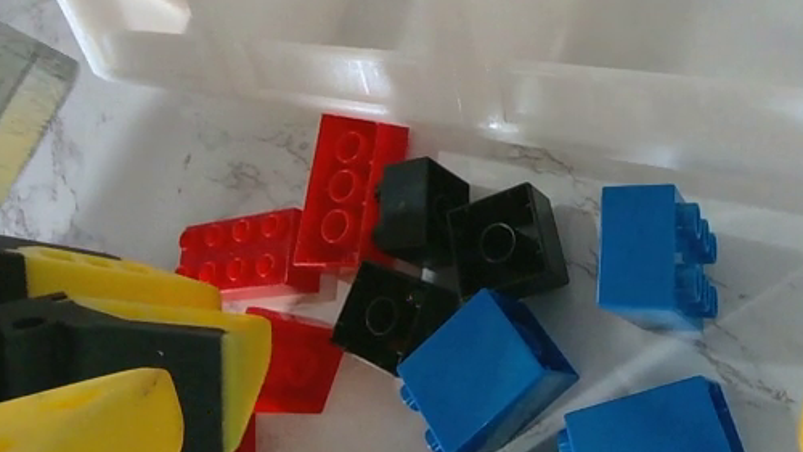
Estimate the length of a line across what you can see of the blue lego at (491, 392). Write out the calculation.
Physical size ≈ 4.0 cm
Opposite edges: (437, 331), (522, 427)
Size in pixels = sqrt((522 - 437)^2 + (427 - 331)^2) = 128 px
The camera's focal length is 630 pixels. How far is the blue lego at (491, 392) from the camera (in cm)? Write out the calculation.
Distance from the camera = focal length * physical size / size in pixels = 630 * 4.0 / 128 = 19.7 cm
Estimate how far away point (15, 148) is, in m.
0.140
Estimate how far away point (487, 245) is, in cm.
20.7
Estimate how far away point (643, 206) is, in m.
0.162
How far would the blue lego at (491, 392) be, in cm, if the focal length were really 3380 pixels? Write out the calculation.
Distance from the camera = focal length * physical size / size in pixels = 3380 * 4.0 / 128 = 105.6 cm
